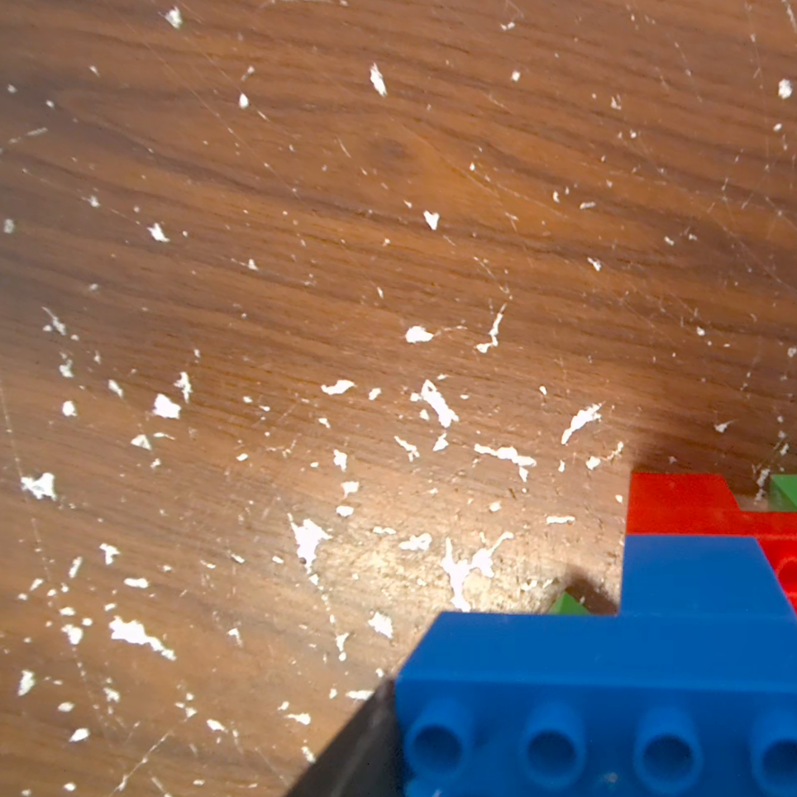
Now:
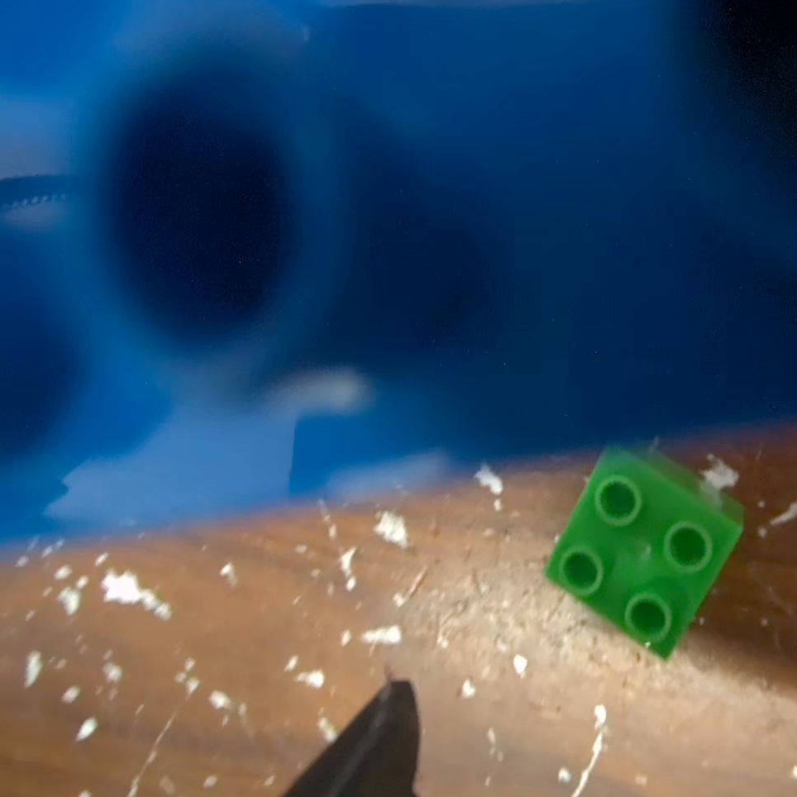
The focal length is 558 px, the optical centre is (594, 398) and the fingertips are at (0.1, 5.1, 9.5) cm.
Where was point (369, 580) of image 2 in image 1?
[358, 657]
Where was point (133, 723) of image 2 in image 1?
[128, 734]
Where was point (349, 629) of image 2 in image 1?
[336, 688]
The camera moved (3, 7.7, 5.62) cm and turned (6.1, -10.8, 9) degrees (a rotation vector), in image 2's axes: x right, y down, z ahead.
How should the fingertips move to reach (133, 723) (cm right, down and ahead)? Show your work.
Match in image 1: (128, 734)
Lens distortion: small
Without the rotation = (128, 734) rotated by (-6.1, 10.8, -9) degrees = (314, 832)
Parallax in x = 314 − 133 = 181 px
Pixels from centre = 314 − 594 = -280 px
Depth = (focal length × move right − pixels from centre × move ahead) ÷ parallax = (558 × 3 − (-280) × 5.62) ÷ 181 = (1674 − (-1573.6)) ÷ 181 = 3247.6 ÷ 181 = 17.9 cm
Right of the camera ≈ -14.9 cm
Down from the camera ≈ 9.7 cm
Offset = (right, down, depth) − fingertips = (-14.9, 9.7, 17.9) − (0.1, 5.1, 9.5) = (-15.0, 4.6, 8.4) cm
Would closing now pinch that exact spot? no
